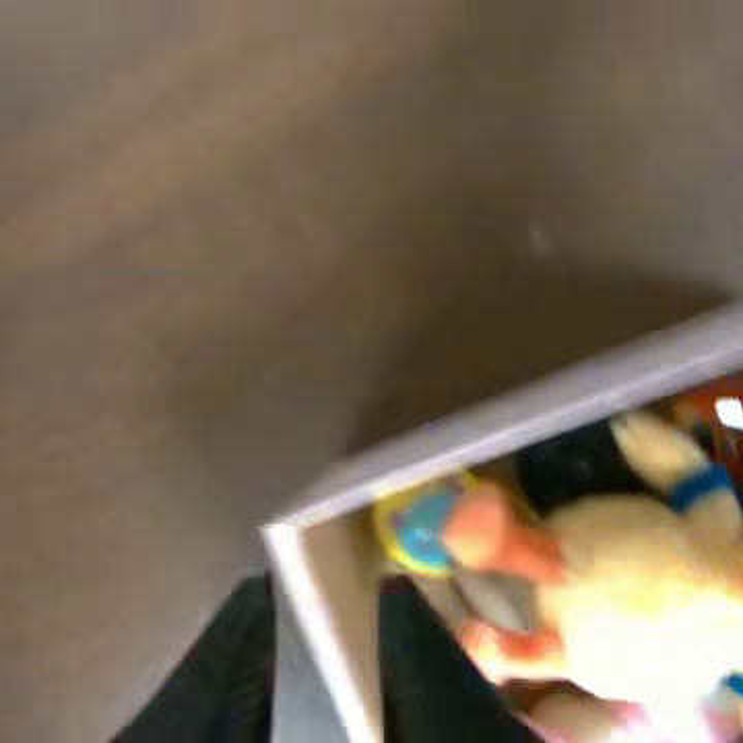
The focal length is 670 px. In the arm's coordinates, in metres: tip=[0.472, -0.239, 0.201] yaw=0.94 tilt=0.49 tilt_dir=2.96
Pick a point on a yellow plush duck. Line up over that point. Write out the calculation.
Yellow plush duck: pixel (698, 595)
Going straight down, the gripper lands at: (416, 475)
Offset right in the picture ≈ 0.084 m
Offset up in the picture ≈ -0.033 m
Picture right, in the arm's axes = (cos(yaw), sin(yaw)) = (cos(0.94), sin(0.94)) = (0.590, 0.808)
Picture up, in the arm's axes = (-sin(yaw), cos(yaw)) = (-0.808, 0.590)
Move = offset right * picture right + offset up * picture up = 0.084 * (0.590, 0.808) + (-0.033) * (-0.808, 0.590) = (0.076, 0.048) m
New position = tip + move = (0.472, -0.239) + (0.076, 0.048) = (0.548, -0.191) m
Length of the move = sqrt(0.076^2 + 0.048^2) = 0.090 m
Lined up to begin with (within 0.02 m)? 0.090 >= 0.02, so no
